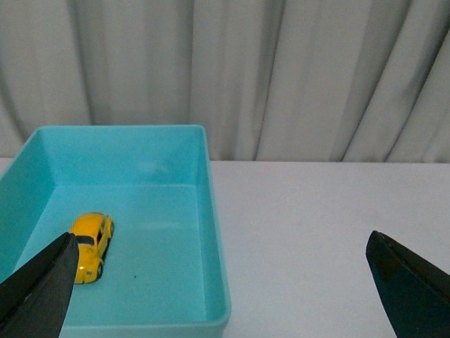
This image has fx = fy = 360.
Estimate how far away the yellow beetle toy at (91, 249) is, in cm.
39.6
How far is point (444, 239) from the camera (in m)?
0.47
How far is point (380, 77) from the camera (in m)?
0.52
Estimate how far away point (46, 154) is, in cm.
51.3
